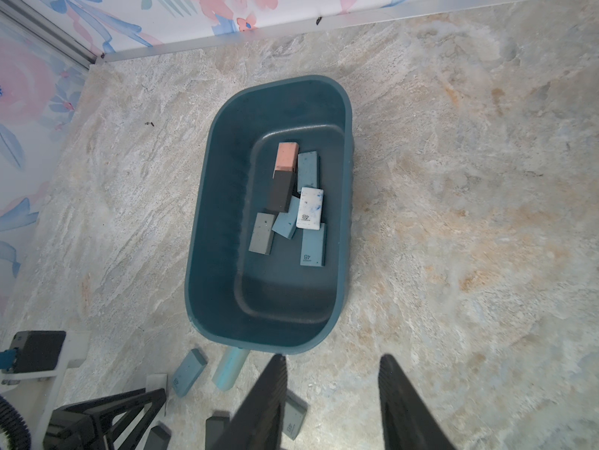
[request] Which way — right or left — should the gripper move to back off from the dark grey eraser seen at 217,422?
[reply] right
[request] On which side of the gripper does the white eraser seen at 312,195 appear in the picture, right or left?
[reply] left
[request] with the white eraser seen at 312,195 as reference, is the dark grey eraser seen at 217,422 up or down in the image
[reply] down
